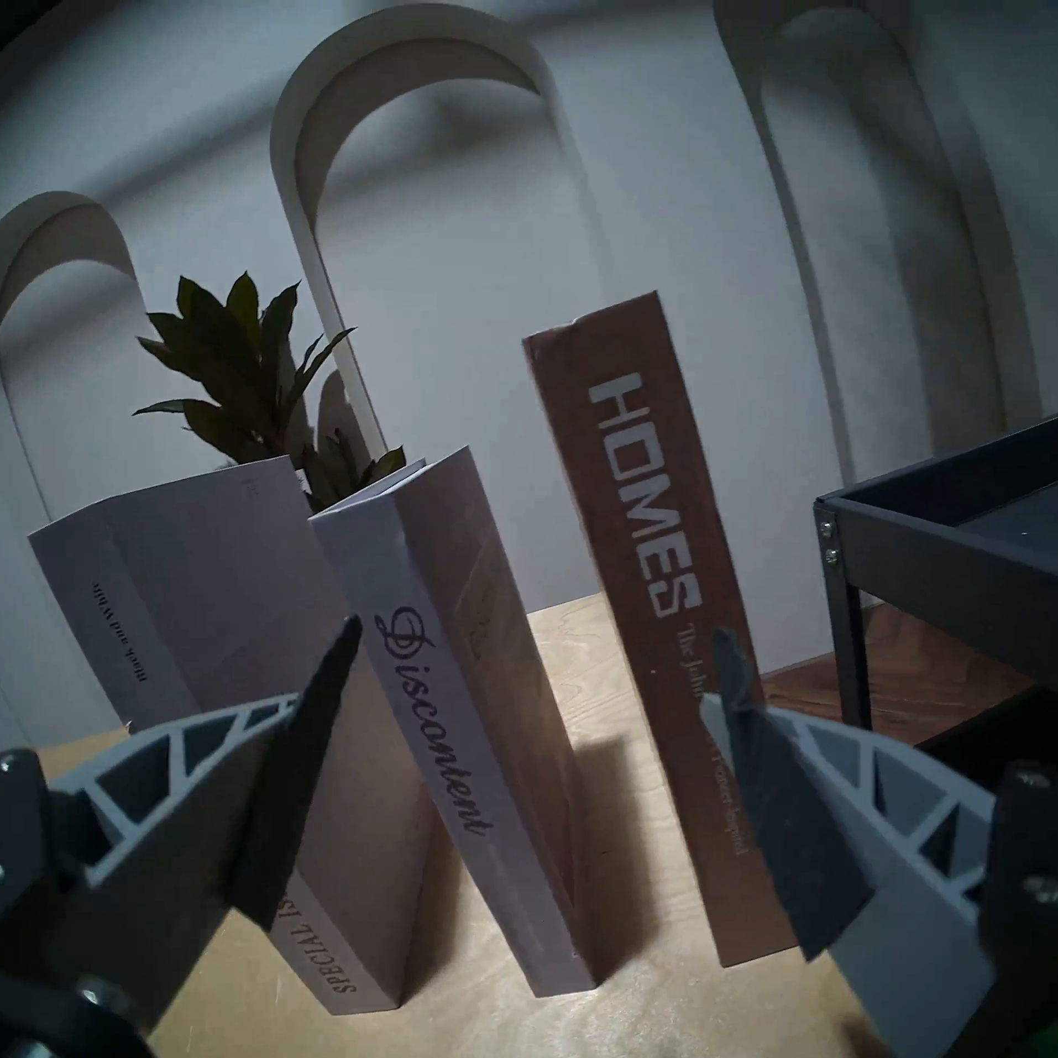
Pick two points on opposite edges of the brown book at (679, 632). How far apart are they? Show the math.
Real size ≈ 4.0 cm
Edge pixels: (624, 650), (744, 612)
Size in the image = √((744 − 624)² + (650 − 612)²) = 126 px
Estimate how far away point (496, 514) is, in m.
1.74
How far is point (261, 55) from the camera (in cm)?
121.7
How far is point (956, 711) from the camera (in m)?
1.20
